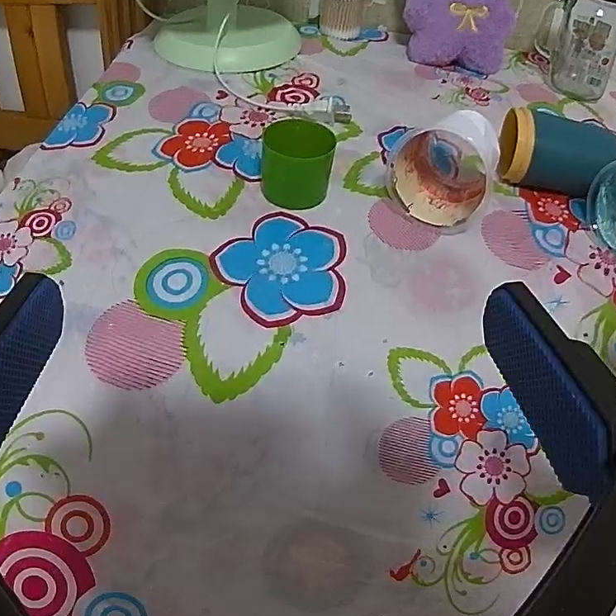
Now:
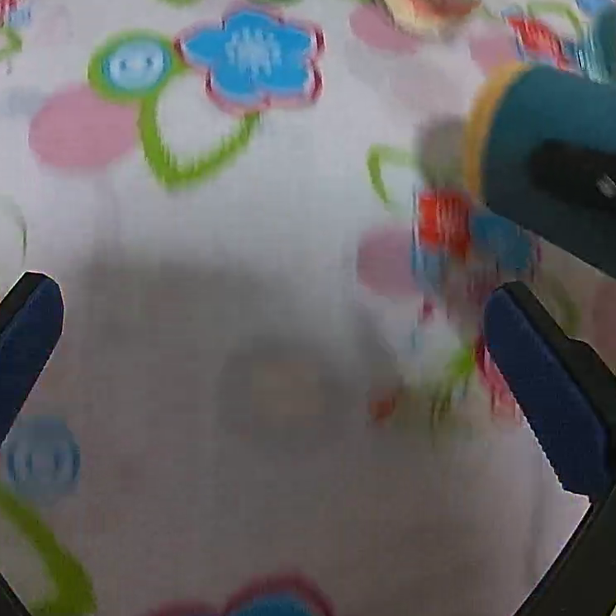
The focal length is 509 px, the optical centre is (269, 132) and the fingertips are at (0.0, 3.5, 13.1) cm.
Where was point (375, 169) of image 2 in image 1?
[395, 366]
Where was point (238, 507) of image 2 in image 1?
out of view
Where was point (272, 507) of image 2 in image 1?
out of view
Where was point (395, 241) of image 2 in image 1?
[413, 429]
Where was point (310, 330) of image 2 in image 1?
[340, 512]
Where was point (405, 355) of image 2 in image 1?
[423, 527]
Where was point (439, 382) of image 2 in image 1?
[453, 546]
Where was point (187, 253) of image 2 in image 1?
[232, 452]
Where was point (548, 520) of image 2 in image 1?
out of view
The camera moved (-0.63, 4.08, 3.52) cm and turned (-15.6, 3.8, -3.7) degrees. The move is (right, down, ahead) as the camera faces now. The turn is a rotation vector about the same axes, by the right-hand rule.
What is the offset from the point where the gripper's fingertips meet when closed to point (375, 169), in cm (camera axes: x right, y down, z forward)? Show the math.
In image 1: (395, 366)
Lens distortion: too large to triangulate
Depth by eye: about 24.1 cm
Right of the camera = (x - centre x) * depth / focal length = (375 - 269) * 24.1 / 509 = 5.0 cm
Down from the camera = (y - centre y) * depth / focal length = (169 - 132) * 24.1 / 509 = 1.8 cm
Offset = (right, down, depth) - fingertips = (5.0, 1.8, 24.1) - (0.0, 3.5, 13.1) = (5.0, -1.7, 11.0) cm
Would closing now pinch that exact spot? no
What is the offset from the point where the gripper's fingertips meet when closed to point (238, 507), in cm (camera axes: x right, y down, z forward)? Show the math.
In image 1: out of view, so can't triangulate
Depth by eye: about 13.4 cm
Right of the camera: about -1.0 cm
Down from the camera: about 12.4 cm
Offset = (right, down, depth) - fingertips = (-1.0, 12.4, 13.4) - (0.0, 3.5, 13.1) = (-1.0, 8.9, 0.3) cm
Would closing now pinch that exact spot? no
